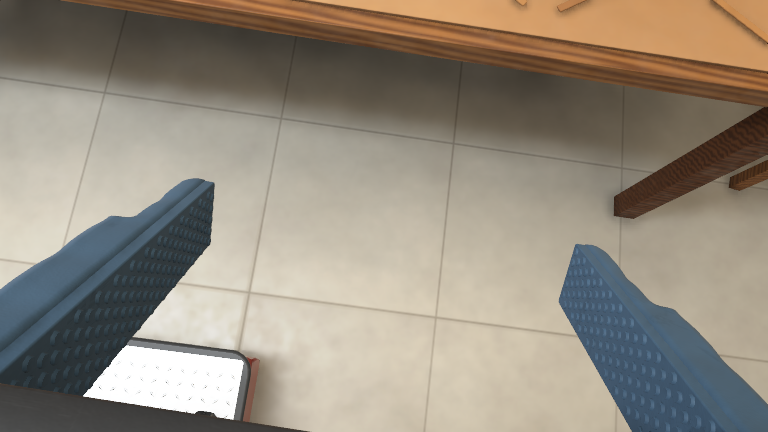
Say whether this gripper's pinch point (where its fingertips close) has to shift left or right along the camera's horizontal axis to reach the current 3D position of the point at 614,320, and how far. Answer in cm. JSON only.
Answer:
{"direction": "right", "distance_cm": 6.3}

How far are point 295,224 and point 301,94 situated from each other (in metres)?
0.387

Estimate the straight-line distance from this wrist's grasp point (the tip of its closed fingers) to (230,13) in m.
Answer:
0.789

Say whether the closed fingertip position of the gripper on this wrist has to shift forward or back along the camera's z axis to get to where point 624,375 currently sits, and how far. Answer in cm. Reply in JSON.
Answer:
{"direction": "back", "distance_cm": 5.3}

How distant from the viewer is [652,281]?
5.286 ft

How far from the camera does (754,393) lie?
0.415 feet

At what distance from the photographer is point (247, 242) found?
1.555 metres

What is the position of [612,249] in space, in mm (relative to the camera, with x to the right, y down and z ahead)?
(644, 94, 1625)

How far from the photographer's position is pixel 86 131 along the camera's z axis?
5.240ft

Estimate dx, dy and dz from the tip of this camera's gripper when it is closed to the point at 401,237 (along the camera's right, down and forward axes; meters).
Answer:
(0.046, 0.049, 1.381)

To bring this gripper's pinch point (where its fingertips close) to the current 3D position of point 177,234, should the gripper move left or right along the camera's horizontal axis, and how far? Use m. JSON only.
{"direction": "left", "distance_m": 0.063}

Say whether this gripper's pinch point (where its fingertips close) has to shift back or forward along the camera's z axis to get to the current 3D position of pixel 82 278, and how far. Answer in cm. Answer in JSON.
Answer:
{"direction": "back", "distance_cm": 8.5}

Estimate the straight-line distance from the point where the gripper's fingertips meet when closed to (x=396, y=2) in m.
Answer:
0.763

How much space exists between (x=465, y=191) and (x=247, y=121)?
0.650 metres

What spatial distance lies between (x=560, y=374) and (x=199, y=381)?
3.002ft

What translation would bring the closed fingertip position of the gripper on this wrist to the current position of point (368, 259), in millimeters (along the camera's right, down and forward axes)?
(-45, 108, 1360)

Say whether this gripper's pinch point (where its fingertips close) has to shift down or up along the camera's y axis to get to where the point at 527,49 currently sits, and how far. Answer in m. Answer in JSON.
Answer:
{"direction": "up", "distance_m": 0.269}

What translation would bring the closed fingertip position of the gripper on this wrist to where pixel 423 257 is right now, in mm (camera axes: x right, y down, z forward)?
(106, 104, 1372)

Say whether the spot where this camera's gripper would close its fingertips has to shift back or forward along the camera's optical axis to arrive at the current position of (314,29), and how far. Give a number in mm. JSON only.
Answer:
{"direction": "forward", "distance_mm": 693}

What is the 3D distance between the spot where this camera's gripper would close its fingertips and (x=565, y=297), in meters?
0.065
